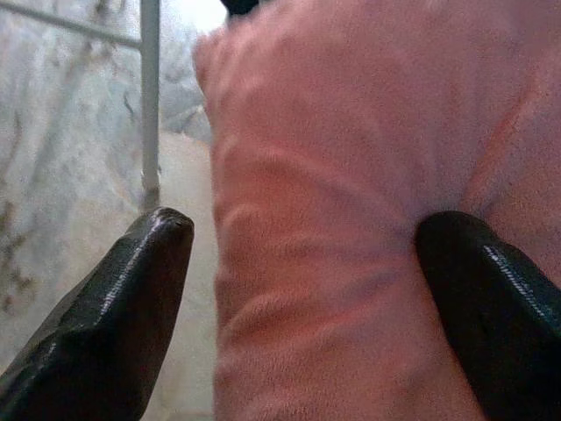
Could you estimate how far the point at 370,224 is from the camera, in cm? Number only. 9.3
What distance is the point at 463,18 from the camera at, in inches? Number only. 3.9
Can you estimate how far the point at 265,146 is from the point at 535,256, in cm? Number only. 8.2
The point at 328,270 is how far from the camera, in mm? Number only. 84
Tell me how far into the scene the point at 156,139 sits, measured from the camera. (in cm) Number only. 47.0
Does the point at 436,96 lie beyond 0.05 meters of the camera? Yes.
